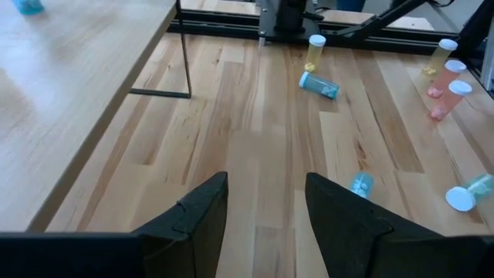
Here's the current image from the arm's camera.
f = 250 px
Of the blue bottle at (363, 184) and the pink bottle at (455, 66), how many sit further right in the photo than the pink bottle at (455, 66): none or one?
none
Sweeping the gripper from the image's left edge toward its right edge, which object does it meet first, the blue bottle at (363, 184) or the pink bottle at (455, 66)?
the blue bottle
